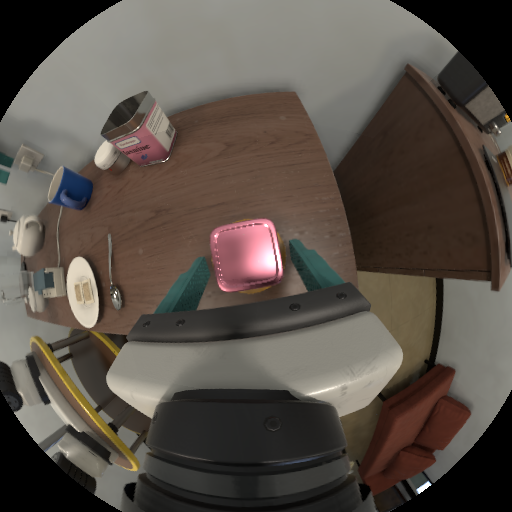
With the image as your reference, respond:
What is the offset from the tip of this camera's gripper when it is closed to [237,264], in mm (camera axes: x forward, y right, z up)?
(4, -12, -7)

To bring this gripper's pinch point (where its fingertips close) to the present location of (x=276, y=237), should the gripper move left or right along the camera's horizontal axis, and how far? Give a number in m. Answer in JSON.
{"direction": "right", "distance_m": 0.031}

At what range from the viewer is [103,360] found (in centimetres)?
36.7

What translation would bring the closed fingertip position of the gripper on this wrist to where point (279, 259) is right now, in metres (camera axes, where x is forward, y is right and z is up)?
(0.002, 0.034, -0.001)

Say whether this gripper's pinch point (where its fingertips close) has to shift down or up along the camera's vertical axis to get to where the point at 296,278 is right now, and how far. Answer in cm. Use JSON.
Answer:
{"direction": "down", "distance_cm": 2.7}

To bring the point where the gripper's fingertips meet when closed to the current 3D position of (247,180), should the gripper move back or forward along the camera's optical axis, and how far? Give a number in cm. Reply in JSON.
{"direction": "forward", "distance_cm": 4.7}

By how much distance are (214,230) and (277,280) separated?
9.0 cm

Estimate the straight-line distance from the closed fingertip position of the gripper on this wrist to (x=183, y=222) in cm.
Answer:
12.0

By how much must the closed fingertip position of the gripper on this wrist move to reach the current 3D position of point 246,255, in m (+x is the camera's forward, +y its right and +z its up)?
(0.004, -0.002, 0.003)

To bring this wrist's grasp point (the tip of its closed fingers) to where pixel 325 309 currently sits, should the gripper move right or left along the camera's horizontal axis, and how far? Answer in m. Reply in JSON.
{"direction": "right", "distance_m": 0.035}

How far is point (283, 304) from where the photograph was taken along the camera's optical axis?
70 millimetres

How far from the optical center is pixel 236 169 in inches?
9.21

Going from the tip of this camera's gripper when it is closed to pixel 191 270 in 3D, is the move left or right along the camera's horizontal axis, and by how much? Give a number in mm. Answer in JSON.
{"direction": "left", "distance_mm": 50}

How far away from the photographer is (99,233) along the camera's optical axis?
24.3 centimetres

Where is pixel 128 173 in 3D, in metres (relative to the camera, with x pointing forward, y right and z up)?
(0.244, -0.244, 0.158)

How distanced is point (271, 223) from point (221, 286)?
0.292 feet

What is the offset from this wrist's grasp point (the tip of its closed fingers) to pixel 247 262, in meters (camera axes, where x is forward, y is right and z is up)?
(0.004, -0.001, -0.005)

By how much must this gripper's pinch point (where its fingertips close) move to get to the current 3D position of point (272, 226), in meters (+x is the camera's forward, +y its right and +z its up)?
(0.003, 0.027, 0.035)

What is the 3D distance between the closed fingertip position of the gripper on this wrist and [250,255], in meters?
0.005

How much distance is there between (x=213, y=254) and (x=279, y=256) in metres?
0.073
